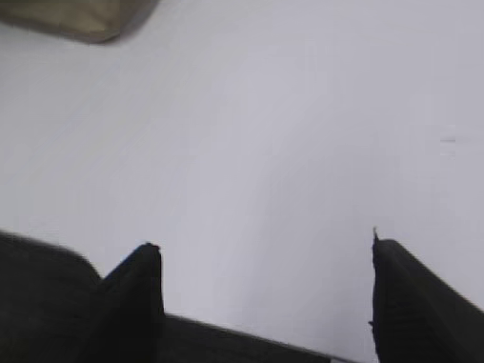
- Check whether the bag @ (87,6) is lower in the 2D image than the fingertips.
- No.
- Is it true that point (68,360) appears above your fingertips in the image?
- No.
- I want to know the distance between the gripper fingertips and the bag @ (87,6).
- Distance is 354 mm.
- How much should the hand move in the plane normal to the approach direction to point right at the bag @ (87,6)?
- Go 145 mm to the left and 46 mm up.
